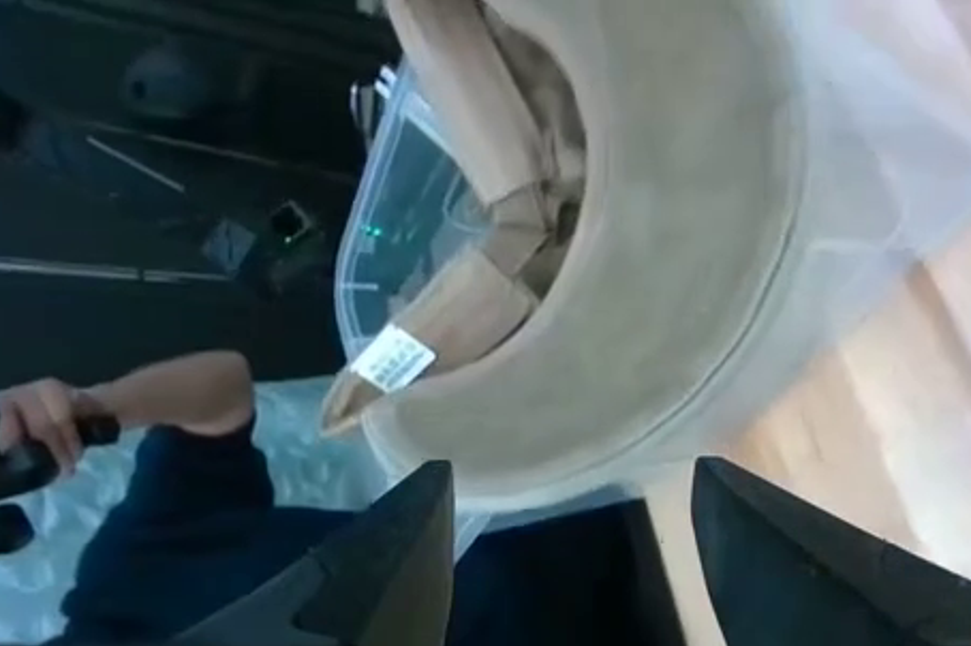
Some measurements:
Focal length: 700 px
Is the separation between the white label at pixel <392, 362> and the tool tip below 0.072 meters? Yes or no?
no
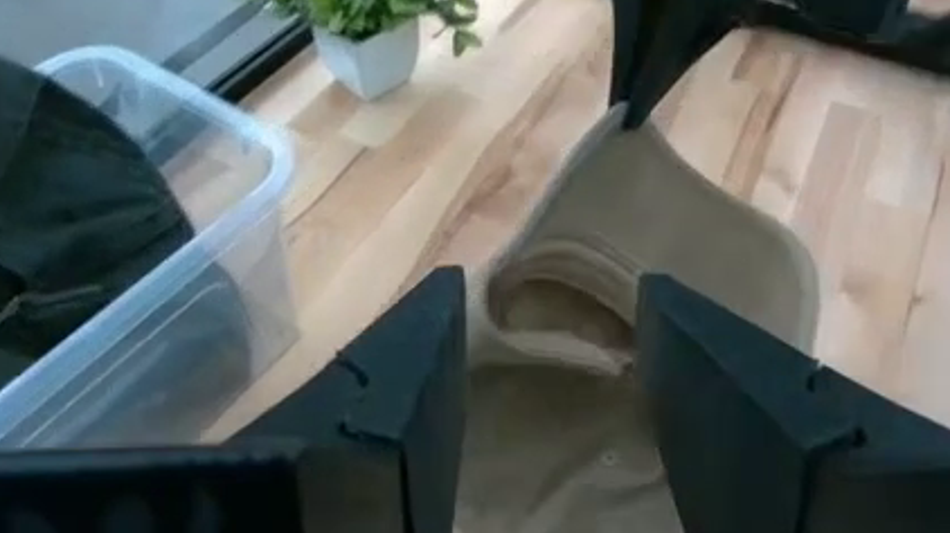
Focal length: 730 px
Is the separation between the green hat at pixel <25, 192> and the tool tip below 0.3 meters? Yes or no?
no
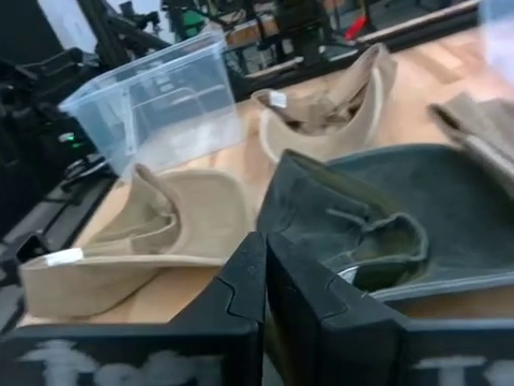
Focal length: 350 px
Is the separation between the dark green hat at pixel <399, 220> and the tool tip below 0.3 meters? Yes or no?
yes
